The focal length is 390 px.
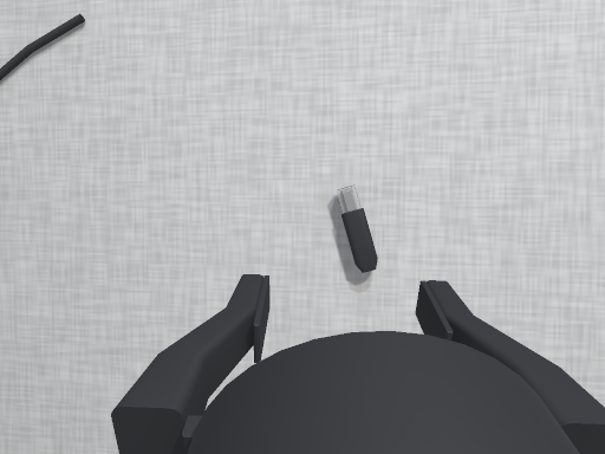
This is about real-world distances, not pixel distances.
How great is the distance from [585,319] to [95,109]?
1.115 feet

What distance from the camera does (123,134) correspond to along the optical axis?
26.1cm

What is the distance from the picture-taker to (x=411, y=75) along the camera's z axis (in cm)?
23.9

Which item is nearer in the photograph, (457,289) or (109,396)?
(457,289)

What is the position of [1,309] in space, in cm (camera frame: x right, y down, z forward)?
(-21.4, 5.8, 27.4)

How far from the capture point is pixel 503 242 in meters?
0.235

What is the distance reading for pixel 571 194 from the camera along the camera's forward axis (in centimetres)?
23.0

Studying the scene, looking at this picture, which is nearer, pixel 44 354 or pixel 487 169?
pixel 487 169

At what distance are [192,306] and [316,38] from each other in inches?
7.56

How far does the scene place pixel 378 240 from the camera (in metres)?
0.243

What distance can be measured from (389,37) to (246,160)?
0.118 meters

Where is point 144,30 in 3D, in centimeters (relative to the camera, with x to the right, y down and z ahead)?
(-10.5, -13.1, 25.8)

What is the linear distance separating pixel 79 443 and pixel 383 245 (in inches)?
9.88

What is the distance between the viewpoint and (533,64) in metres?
0.231

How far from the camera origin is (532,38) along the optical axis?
0.230 metres

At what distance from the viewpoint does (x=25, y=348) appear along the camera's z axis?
273 millimetres

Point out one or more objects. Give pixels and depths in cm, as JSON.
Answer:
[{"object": "plug", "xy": [357, 229], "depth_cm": 23.3}]
